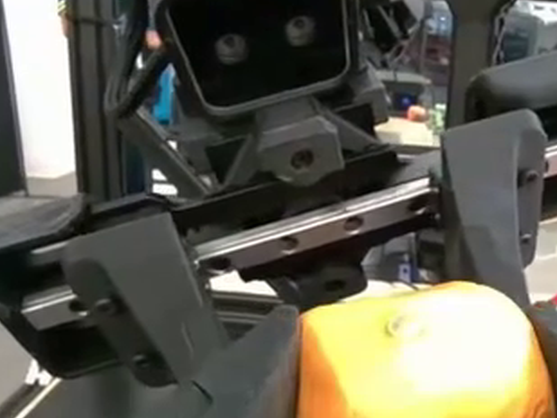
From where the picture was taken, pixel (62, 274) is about 17.2 cm away.
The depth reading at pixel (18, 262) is 16.1 cm.
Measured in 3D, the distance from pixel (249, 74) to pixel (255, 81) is 0.3 cm.
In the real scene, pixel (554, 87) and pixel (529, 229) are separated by 4.1 cm, point to point.
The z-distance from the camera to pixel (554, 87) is 15.3 cm.
